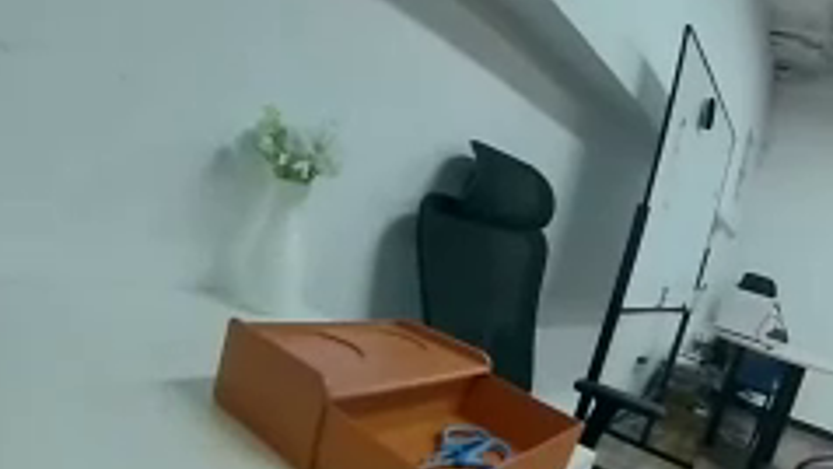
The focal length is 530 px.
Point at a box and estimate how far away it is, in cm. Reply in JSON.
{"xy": [351, 397], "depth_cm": 40.9}
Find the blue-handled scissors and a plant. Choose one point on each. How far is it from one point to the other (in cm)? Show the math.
Blue-handled scissors: pixel (467, 446), depth ≈ 49.9 cm
Plant: pixel (295, 155), depth ≈ 76.2 cm
Offset across the image ≈ 42.5 cm
Depth offset = 76.2 − 49.9 = 26.3 cm
Distance = √(offset across the image² + depth offset²) = √(42.5² + 26.3²) = 50.0 cm
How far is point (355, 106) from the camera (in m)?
0.974
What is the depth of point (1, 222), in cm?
55.2
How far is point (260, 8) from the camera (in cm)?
75.7
